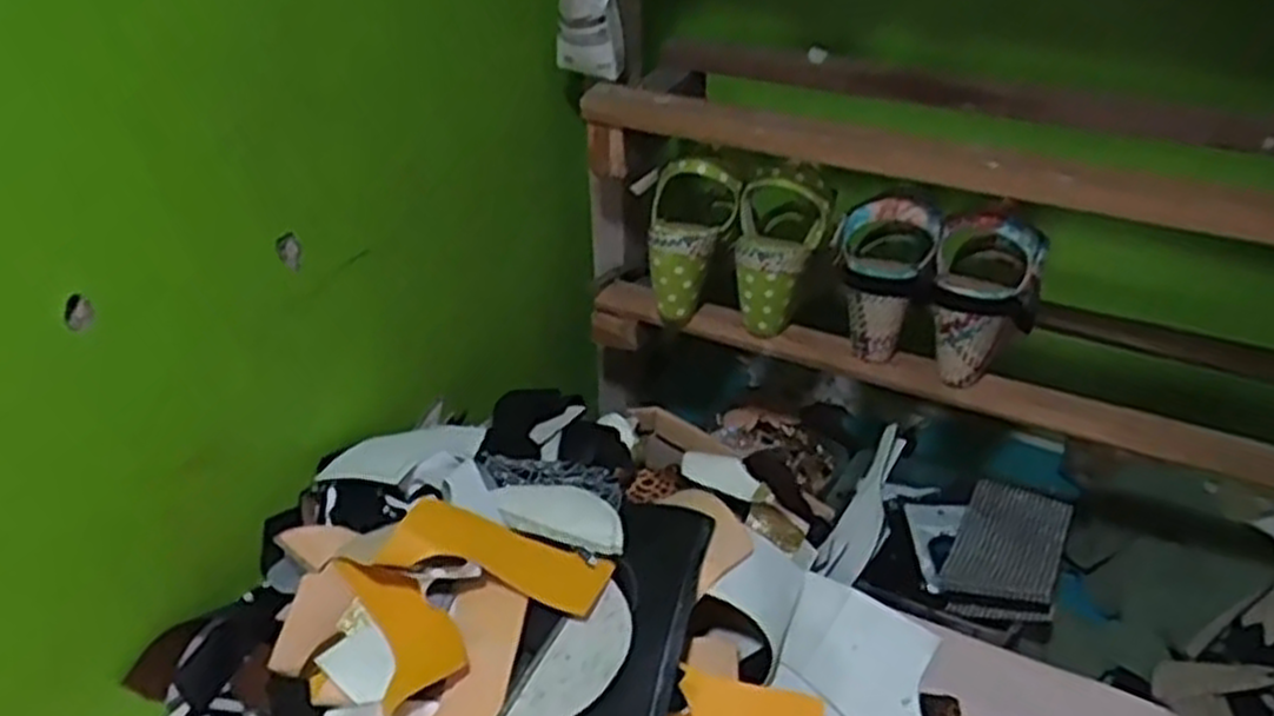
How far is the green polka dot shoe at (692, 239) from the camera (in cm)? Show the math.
Edge pixels: (705, 157), (670, 326)
Actual size across the line of sight ≈ 15.3 cm
Apparent size = sqrt((705 - 670)^2 + (326 - 157)^2) = 173 px
Focal length ≈ 940 px
Depth = focal length * actual size / apparent size = 940 * 15.3 / 173 = 83.1 cm
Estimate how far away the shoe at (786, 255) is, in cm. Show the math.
Edge pixels: (789, 168), (763, 338)
Actual size across the line of sight ≈ 15.0 cm
Apparent size = sqrt((789 - 763)^2 + (338 - 168)^2) = 172 px
Depth = focal length * actual size / apparent size = 940 * 15.0 / 172 = 82.0 cm
